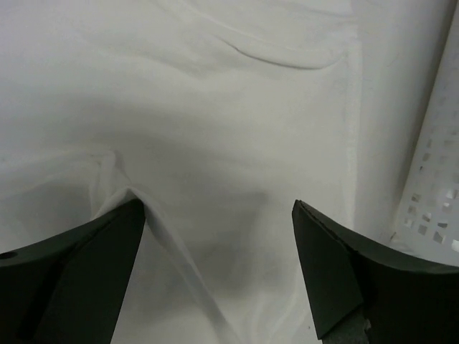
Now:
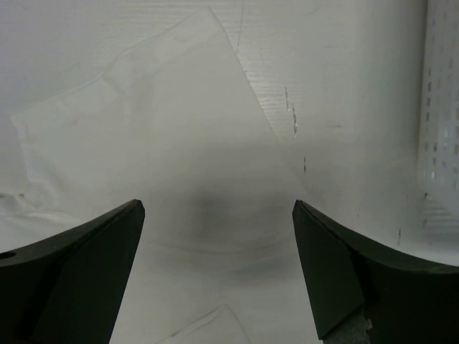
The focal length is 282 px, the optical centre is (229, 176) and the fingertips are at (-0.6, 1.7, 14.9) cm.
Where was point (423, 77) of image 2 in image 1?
[420, 134]
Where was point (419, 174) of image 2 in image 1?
[397, 220]
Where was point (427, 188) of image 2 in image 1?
[401, 233]
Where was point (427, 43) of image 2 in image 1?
[431, 102]
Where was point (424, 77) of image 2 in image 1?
[423, 133]
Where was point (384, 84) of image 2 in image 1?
[389, 129]
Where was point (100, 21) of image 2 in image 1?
out of view
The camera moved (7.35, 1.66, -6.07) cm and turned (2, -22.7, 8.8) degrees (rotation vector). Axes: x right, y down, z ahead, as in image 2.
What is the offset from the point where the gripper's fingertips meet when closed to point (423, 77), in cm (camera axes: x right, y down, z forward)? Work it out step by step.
Same point in image 1: (420, 134)
Lens distortion: small
With the camera's turn undone = (420, 134) rotated by (-2, 22.7, -8.8) degrees = (641, 72)
Disparity in x = 641 − 423 = 218 px
Pixels from centre = 641 − 229 = 412 px
Depth = (focal length × move right − pixels from centre × move ahead) / disparity = (282 × 7.35 − 412 × (-6.07)) / 218 = (2072.7 − (-2500.84)) / 218 = 4573.54 / 218 = 21.0 cm
Right of the camera ≈ 14.7 cm
Down from the camera ≈ -7.5 cm
Offset = (right, down, depth) − fingertips = (14.7, -7.5, 21.0) − (-0.6, 1.7, 14.9) = (15.3, -9.2, 6.1) cm
Between the fingers? no
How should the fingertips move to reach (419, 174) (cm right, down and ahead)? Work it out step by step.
Same point in image 1: (397, 220)
Lens distortion: small
With the camera's turn undone = (397, 220) rotated by (-2, 22.7, -8.8) degrees = (621, 203)
Disparity in x = 621 − 419 = 202 px
Pixels from centre = 621 − 229 = 392 px
Depth = (focal length × move right − pixels from centre × move ahead) / disparity = (282 × 7.35 − 392 × (-6.07)) / 202 = (2072.7 − (-2379.44)) / 202 = 4452.14 / 202 = 22.0 cm
Right of the camera ≈ 15.0 cm
Down from the camera ≈ -0.1 cm
Offset = (right, down, depth) − fingertips = (15.0, -0.1, 22.0) − (-0.6, 1.7, 14.9) = (15.6, -1.8, 7.1) cm
Between the fingers? no
